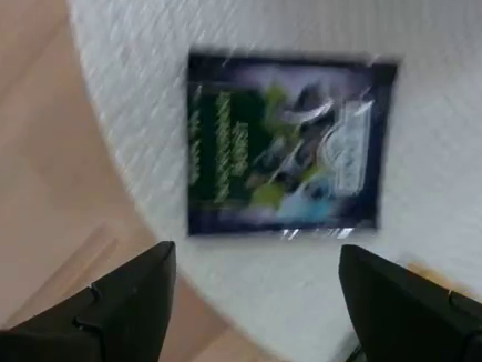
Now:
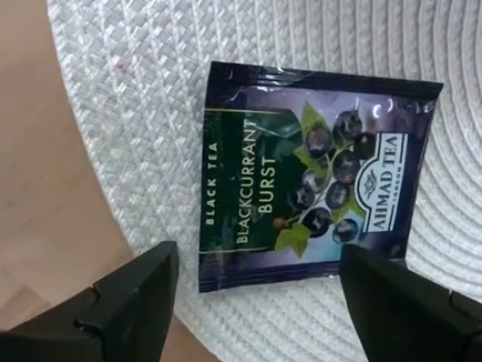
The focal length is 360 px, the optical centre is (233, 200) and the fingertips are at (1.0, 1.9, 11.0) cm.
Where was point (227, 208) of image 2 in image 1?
[209, 169]
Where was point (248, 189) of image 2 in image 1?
[225, 152]
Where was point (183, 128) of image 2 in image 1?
[173, 101]
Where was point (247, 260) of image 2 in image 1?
[229, 213]
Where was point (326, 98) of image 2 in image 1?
[291, 75]
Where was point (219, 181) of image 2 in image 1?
[201, 146]
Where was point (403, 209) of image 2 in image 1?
[372, 170]
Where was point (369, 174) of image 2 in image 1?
[334, 140]
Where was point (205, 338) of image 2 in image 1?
[199, 283]
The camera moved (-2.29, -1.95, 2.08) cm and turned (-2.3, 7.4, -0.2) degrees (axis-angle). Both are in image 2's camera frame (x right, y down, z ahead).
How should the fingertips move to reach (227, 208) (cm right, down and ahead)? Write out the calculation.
Same point in image 1: (209, 169)
Lens distortion: small
Without the rotation = (209, 169) rotated by (2.3, -7.4, 0.2) degrees = (162, 154)
Disparity in x = 162 - 227 = -65 px
Pixels from centre = 162 - 233 = -71 px
Depth = (focal length * move right - pixels from centre * move ahead) / disparity = (360 * (-2.29) - (-71) * 2.08) / (-65) = (-824.4 - (-147.68)) / (-65) = -676.72 / (-65) = 10.4 cm
Right of the camera = (x - centre x) * depth / focal length = (227 - 233) * 10.4 / 360 = -0.2 cm
Down from the camera = (y - centre y) * depth / focal length = (208 - 200) * 10.4 / 360 = 0.2 cm
From the fingertips = (right, down, depth) - fingertips = (-0.2, 0.2, 10.4) - (1.0, 1.9, 11.0) = (-1.2, -1.7, -0.6) cm
Between the fingers? maybe
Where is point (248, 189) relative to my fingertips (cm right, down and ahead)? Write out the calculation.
Same point in image 1: (225, 152)
Lens distortion: small
Without the rotation = (225, 152) rotated by (2.3, -7.4, 0.2) degrees = (178, 136)
Disparity in x = 178 - 248 = -70 px
Pixels from centre = 178 - 233 = -55 px
Depth = (focal length * move right - pixels from centre * move ahead) / disparity = (360 * (-2.29) - (-55) * 2.08) / (-70) = (-824.4 - (-114.4)) / (-70) = -710 / (-70) = 10.1 cm
Right of the camera = (x - centre x) * depth / focal length = (248 - 233) * 10.1 / 360 = 0.4 cm
Down from the camera = (y - centre y) * depth / focal length = (189 - 200) * 10.1 / 360 = -0.3 cm
From the fingertips = (right, down, depth) - fingertips = (0.4, -0.3, 10.1) - (1.0, 1.9, 11.0) = (-0.6, -2.2, -0.9) cm
Between the fingers? no
